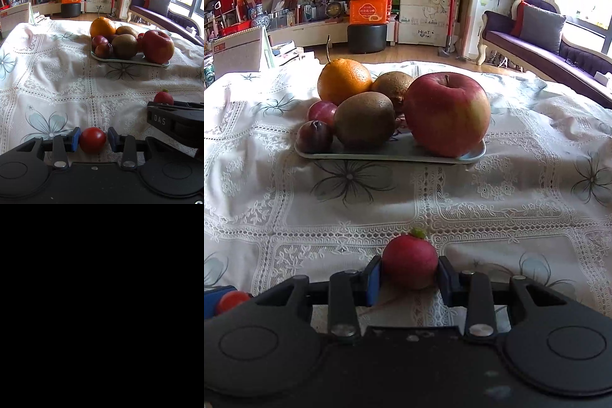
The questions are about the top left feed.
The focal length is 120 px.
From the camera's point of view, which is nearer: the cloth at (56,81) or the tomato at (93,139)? tomato
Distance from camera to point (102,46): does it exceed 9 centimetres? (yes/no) Yes.
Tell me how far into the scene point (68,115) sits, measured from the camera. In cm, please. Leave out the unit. 17.0
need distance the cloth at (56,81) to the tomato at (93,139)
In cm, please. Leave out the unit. 13.2
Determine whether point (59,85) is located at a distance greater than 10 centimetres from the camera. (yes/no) Yes.
